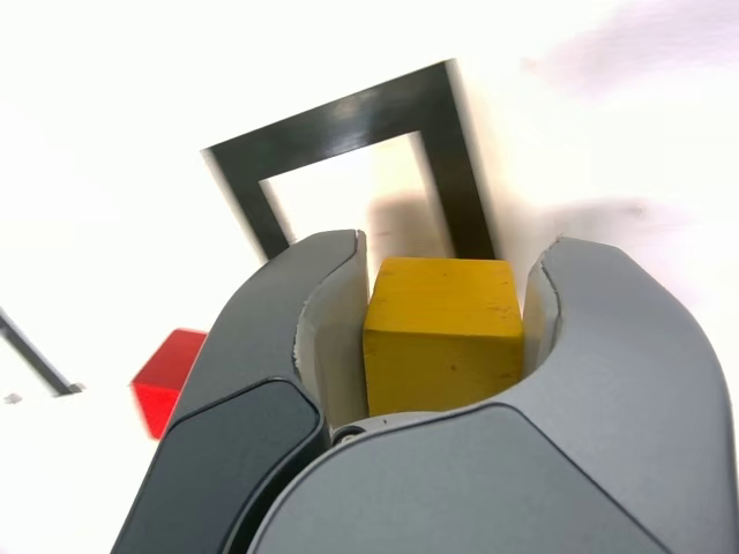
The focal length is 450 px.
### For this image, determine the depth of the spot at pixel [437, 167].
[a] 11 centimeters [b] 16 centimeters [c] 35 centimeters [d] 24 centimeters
b

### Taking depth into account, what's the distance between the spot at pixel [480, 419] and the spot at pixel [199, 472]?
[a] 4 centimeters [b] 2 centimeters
a

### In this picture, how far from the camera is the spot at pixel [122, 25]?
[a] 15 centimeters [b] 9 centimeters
a

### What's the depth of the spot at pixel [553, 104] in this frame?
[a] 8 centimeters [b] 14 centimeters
b

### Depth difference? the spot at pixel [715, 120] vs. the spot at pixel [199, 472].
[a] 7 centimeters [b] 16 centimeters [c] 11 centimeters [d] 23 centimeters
a

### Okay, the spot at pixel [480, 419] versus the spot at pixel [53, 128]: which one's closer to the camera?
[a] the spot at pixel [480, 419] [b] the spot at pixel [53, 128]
a

